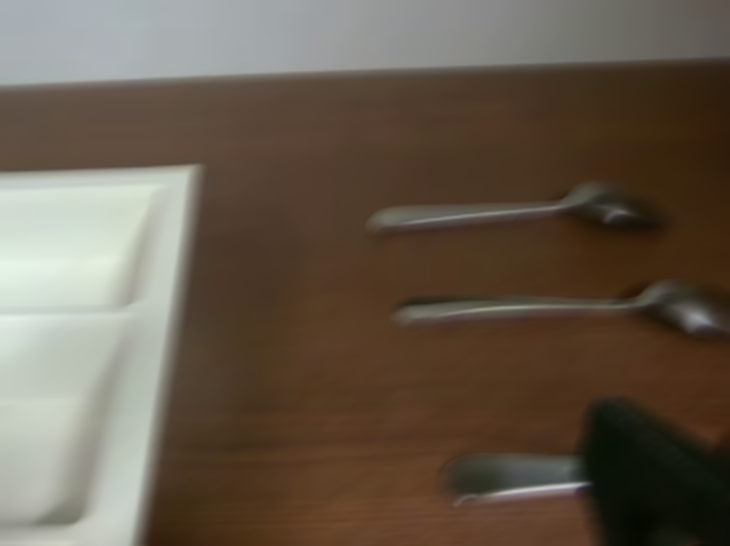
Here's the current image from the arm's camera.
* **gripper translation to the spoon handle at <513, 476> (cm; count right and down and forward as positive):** [10.0, 14.5, 11.9]
